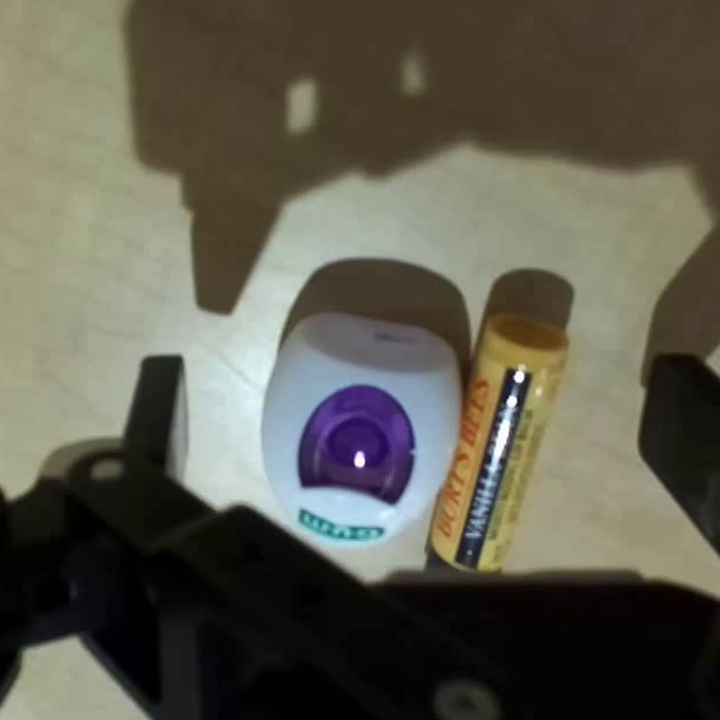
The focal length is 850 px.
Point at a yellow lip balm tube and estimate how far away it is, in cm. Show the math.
Pixel: (504, 430)
Endpoints: (459, 433), (537, 453)
Size in the image = √((537 - 459)² + (453 - 433)²) = 81 px
True size ≈ 1.5 cm
Distance from the camera = focal length × true size / size in the image = 850 × 1.5 / 81 = 15.7 cm
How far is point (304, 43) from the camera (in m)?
0.153
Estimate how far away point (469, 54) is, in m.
0.149
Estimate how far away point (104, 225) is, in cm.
17.4
